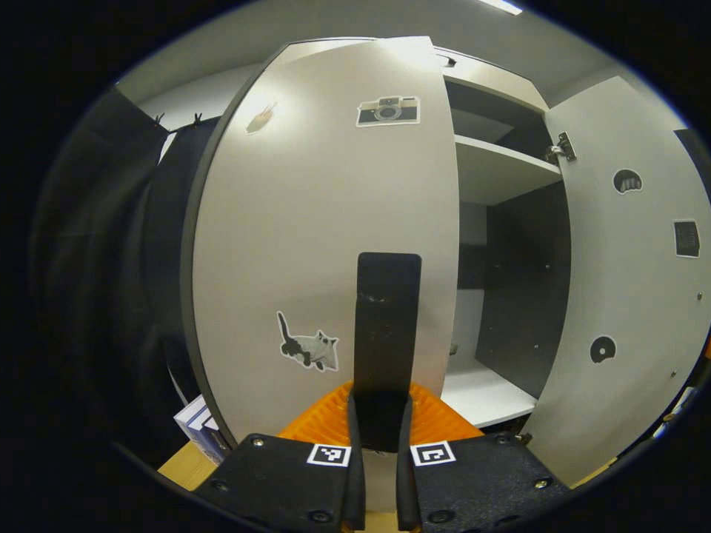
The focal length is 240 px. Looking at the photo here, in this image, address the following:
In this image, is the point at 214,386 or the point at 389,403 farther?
the point at 214,386

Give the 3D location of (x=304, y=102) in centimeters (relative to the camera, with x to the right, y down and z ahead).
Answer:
(-5.2, -17.2, 16.7)

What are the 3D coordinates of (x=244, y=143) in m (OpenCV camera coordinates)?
(-0.105, -0.126, 0.173)

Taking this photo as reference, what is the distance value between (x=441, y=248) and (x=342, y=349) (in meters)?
0.10

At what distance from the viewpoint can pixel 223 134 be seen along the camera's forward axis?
0.17m

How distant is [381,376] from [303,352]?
2.85 inches

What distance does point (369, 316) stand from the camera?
0.12 m

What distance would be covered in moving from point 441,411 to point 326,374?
9.4cm

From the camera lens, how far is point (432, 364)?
136mm

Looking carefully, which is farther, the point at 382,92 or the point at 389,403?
the point at 382,92

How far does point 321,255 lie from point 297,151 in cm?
10.0

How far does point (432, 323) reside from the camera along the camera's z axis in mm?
139

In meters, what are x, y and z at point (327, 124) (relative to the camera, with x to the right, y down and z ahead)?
(-0.026, -0.133, 0.163)

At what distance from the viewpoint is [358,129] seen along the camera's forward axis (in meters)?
0.16

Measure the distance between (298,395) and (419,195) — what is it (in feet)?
0.64

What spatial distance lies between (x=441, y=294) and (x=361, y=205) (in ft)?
0.28

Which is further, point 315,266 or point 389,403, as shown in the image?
point 315,266

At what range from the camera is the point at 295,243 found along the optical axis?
164mm

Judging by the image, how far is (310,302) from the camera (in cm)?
16.1

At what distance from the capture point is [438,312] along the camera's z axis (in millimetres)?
138

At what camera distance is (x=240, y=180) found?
17.1cm
